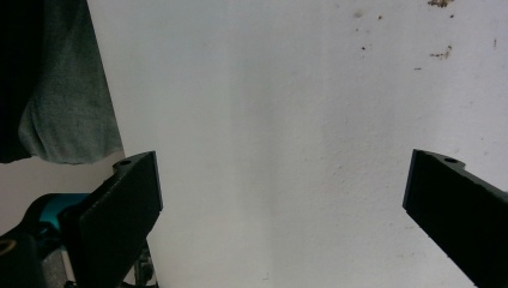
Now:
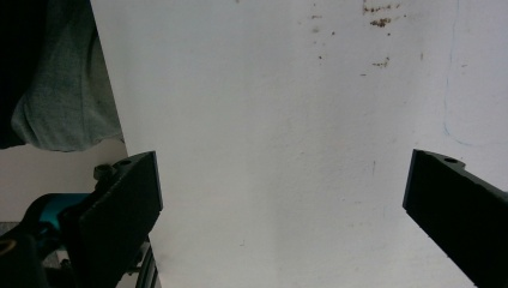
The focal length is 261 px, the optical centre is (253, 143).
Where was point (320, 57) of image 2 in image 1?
[363, 47]
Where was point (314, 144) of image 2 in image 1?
[355, 154]
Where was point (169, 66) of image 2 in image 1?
[183, 63]
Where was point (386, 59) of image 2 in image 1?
[448, 48]
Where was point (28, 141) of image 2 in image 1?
[35, 153]
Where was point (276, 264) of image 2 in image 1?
out of view
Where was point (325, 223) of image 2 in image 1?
[368, 252]
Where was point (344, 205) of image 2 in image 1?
[392, 230]
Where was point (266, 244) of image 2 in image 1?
[295, 275]
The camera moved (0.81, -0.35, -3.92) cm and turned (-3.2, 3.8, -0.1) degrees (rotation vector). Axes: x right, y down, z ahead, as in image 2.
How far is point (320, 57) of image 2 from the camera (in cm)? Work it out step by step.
Same point in image 1: (363, 47)
Lens distortion: small
With the camera's turn undone = (363, 47) rotated by (3.2, -3.8, 0.1) degrees = (345, 33)
Disparity in x = 345 - 320 = 25 px
Pixels from centre = 345 - 253 = 92 px
Depth = (focal length * move right - pixels from centre * move ahead) / disparity = (261 * 0.81 - 92 * (-3.92)) / 25 = (211.41 - (-360.64)) / 25 = 572.05 / 25 = 22.9 cm
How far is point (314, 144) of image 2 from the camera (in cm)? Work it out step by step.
Same point in image 1: (355, 154)
Lens distortion: small
With the camera's turn undone = (355, 154) rotated by (3.2, -3.8, 0.1) degrees = (335, 139)
Disparity in x = 335 - 314 = 21 px
Pixels from centre = 335 - 253 = 82 px
Depth = (focal length * move right - pixels from centre * move ahead) / disparity = (261 * 0.81 - 82 * (-3.92)) / 21 = (211.41 - (-321.44)) / 21 = 532.85 / 21 = 25.4 cm
